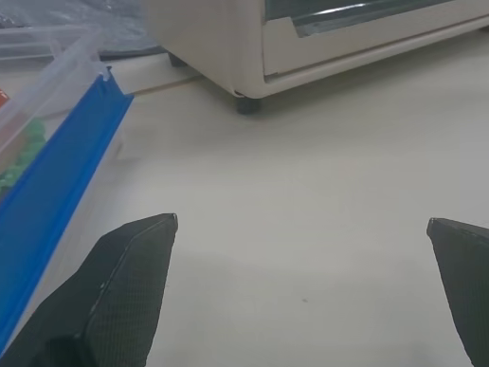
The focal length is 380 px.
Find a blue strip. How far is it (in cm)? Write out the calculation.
Pixel: (19, 237)
Edge pixels: (3, 200), (63, 231)
Span in pixels = sqrt((63 - 3)^2 + (231 - 200)^2) = 68 px
Real span: about 2.1 cm
Depth = focal length * real span / span in pixels = 380 * 2.1 / 68 = 11.7 cm
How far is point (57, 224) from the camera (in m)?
0.13
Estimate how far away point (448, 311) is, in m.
0.11
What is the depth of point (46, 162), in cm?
13.6
